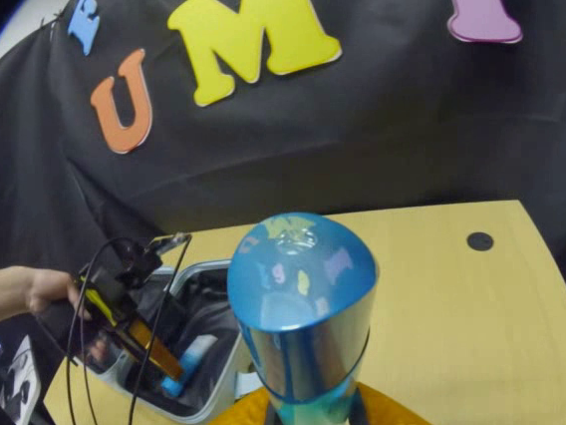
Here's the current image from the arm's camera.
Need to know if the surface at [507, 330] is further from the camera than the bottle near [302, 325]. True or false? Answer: true
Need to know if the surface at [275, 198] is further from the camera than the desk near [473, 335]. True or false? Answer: true
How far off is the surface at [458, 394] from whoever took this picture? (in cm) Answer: 31.5 centimeters
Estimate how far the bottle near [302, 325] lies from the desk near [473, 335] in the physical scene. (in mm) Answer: 462 millimeters
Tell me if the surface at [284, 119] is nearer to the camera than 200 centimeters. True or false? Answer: true
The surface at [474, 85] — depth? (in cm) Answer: 55.7 centimeters
